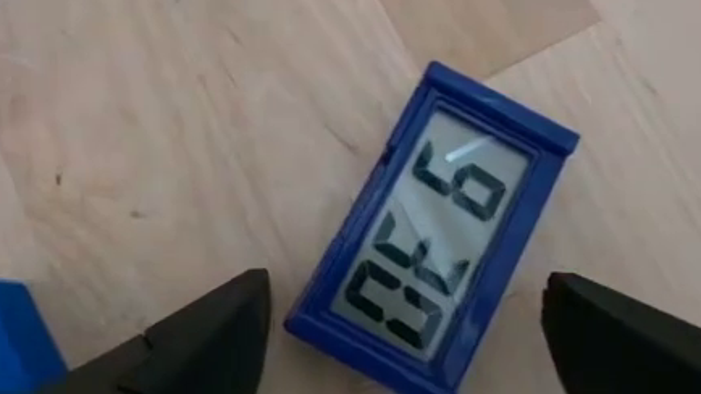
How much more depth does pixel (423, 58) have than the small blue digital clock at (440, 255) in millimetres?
The difference in camera distance, pixel (423, 58) minus the small blue digital clock at (440, 255), is 20 mm.

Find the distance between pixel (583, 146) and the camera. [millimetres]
The camera's distance to pixel (583, 146) comes out to 121 mm.

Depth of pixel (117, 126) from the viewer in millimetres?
From the lens, pixel (117, 126) is about 118 mm away.

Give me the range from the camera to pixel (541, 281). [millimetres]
The camera's distance to pixel (541, 281) comes out to 115 mm.

